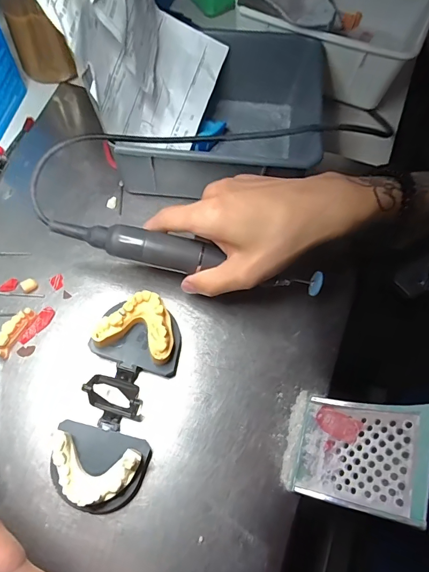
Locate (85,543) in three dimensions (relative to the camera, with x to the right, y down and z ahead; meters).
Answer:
(-0.092, 0.187, 0.239)

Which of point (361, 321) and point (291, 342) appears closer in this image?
point (291, 342)

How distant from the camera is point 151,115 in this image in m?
0.38

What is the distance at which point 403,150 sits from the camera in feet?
4.29

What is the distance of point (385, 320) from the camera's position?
0.41m

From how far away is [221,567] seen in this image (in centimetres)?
24.3

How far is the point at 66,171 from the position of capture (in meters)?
0.39

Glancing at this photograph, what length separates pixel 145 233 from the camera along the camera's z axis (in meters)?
0.30

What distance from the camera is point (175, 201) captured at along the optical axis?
38.2 cm

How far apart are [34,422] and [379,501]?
0.26m

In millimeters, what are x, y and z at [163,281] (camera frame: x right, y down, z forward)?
(-47, -2, 342)

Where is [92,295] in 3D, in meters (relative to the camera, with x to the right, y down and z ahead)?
(-0.110, 0.010, 0.331)

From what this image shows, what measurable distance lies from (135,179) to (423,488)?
1.092ft

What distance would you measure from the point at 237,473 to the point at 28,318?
8.49 inches

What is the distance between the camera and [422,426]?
24.6 cm

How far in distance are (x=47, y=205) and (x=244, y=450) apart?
11.32 inches

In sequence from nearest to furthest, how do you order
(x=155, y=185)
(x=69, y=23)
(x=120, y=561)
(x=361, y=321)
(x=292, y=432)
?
(x=120, y=561) < (x=69, y=23) < (x=292, y=432) < (x=155, y=185) < (x=361, y=321)

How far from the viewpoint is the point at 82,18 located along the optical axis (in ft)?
0.91

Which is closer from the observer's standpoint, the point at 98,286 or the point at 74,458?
the point at 74,458

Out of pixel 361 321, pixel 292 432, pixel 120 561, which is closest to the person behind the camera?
pixel 120 561

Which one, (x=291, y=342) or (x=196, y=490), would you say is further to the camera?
(x=291, y=342)

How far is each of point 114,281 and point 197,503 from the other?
199 millimetres

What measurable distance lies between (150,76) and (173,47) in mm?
59
